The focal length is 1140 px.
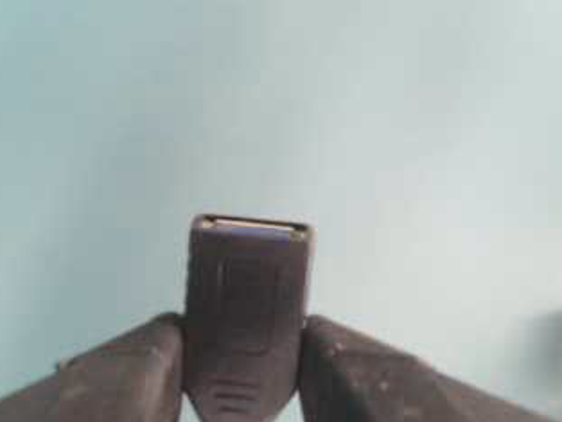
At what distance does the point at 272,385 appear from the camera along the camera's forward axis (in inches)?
6.26

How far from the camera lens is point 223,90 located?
40.0 cm

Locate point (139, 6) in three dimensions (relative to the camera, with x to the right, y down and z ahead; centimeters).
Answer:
(-4.7, -6.7, 37.9)

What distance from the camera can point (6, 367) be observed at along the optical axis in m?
0.317

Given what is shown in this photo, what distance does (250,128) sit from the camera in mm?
407

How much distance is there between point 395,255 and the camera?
456 mm

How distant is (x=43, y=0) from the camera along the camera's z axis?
351mm

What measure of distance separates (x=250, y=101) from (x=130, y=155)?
2.43 inches

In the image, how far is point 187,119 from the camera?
0.385 m

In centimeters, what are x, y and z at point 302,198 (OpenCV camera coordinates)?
(0.8, -0.5, 42.0)

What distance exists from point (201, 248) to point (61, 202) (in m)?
0.193

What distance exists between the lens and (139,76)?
0.373m

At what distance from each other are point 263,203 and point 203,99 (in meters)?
0.042

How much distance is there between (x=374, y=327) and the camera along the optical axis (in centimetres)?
43.6

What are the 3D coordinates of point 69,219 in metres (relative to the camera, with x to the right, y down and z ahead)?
(-0.064, 0.003, 0.343)
